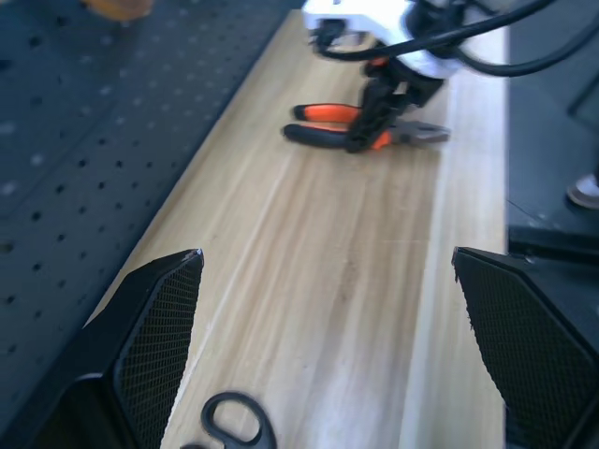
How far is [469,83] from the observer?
388 mm

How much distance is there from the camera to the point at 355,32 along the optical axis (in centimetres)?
26.3

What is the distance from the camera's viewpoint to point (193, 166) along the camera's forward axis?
360 millimetres

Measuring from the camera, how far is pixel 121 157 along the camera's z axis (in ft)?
0.91

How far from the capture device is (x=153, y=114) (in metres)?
0.30

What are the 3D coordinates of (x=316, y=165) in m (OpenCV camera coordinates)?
(0.016, -0.057, 0.344)

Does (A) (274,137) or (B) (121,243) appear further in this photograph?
(A) (274,137)

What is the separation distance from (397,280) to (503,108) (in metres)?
0.22

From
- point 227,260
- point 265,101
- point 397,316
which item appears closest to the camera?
point 397,316

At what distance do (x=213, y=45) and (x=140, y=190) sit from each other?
173 mm

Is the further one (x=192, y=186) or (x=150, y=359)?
(x=192, y=186)

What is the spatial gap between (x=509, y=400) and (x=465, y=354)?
0.553 feet

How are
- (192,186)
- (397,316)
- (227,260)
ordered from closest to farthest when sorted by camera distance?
(397,316) → (227,260) → (192,186)

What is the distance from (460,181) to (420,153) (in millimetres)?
45

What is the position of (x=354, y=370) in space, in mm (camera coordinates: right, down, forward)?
(34, 91, 232)

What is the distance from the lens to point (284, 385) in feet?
0.76

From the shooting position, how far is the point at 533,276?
7.3 centimetres

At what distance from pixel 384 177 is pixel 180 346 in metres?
0.27

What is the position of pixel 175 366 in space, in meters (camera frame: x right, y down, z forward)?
(-0.027, 0.030, 0.080)

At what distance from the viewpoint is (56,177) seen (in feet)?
0.75

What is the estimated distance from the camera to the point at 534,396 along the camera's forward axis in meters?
0.07

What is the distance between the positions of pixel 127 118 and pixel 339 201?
0.18m
